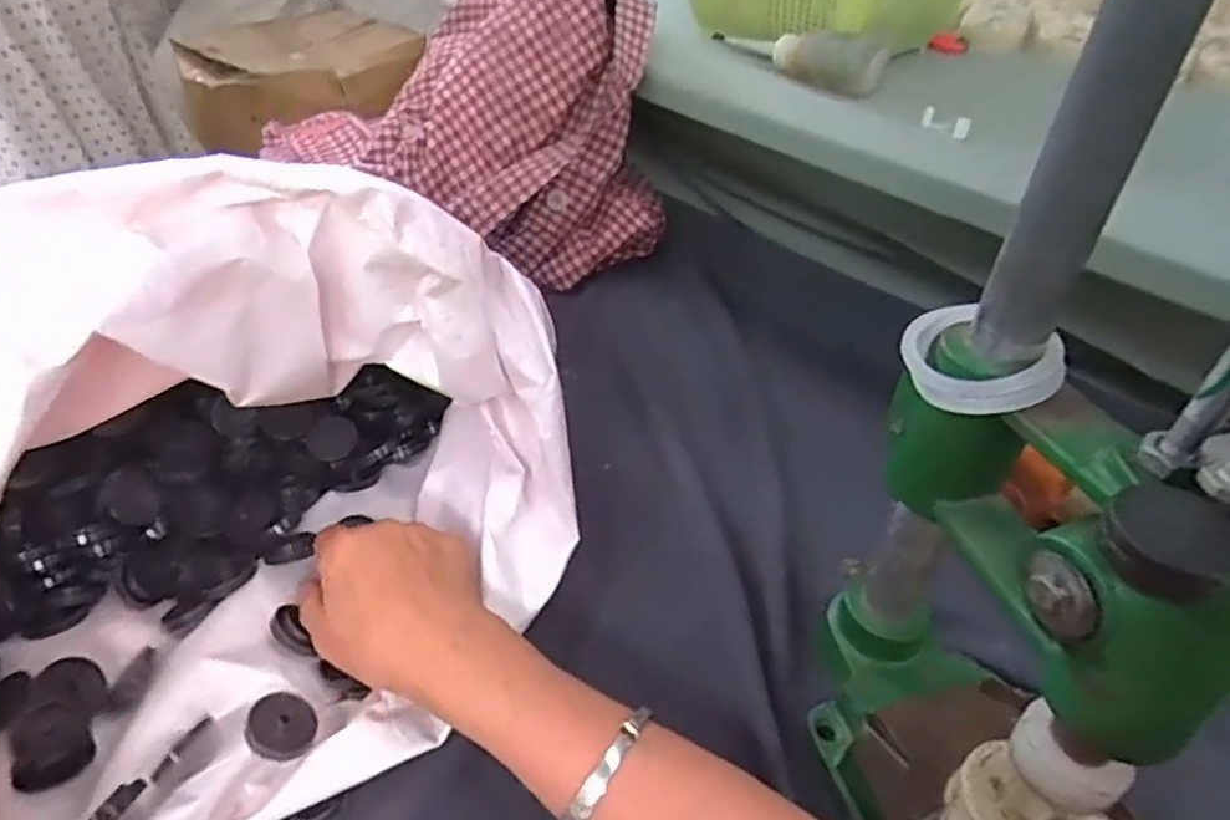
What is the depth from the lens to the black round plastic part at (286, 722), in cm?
38.1
